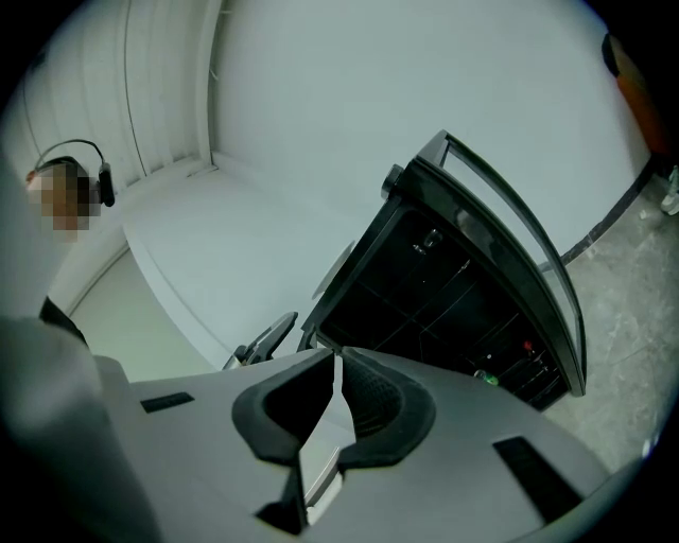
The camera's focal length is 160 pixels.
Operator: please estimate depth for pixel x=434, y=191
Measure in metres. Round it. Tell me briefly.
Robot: Pixel x=434, y=191 sits 0.16 m from the camera.
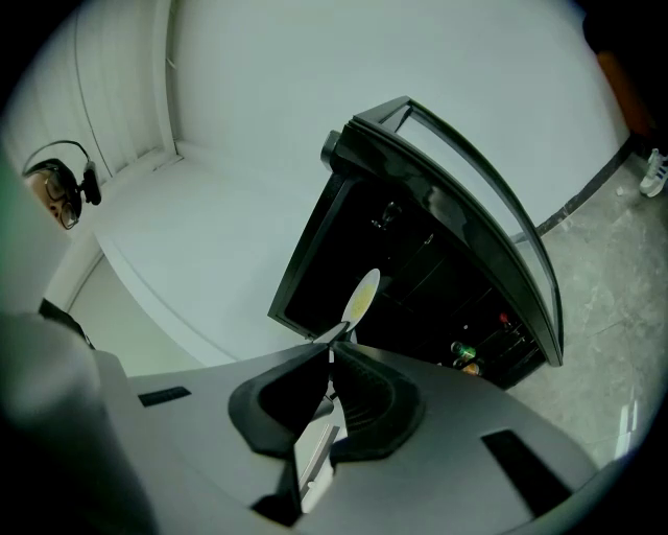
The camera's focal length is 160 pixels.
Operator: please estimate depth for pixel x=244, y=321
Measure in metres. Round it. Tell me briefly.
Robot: Pixel x=244, y=321 sits 0.64 m from the camera.
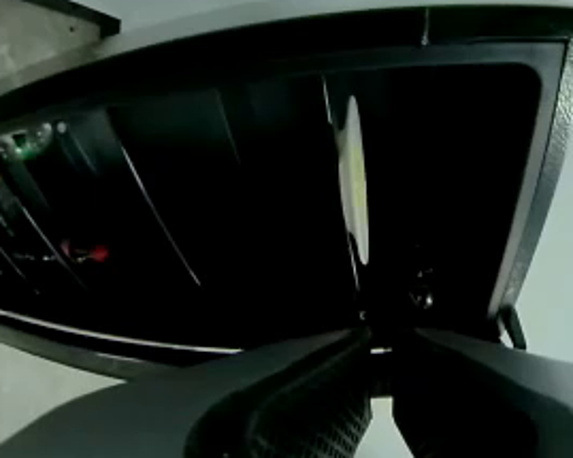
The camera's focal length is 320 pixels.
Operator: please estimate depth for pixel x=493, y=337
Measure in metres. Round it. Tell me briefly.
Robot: Pixel x=493, y=337 sits 0.32 m from the camera.
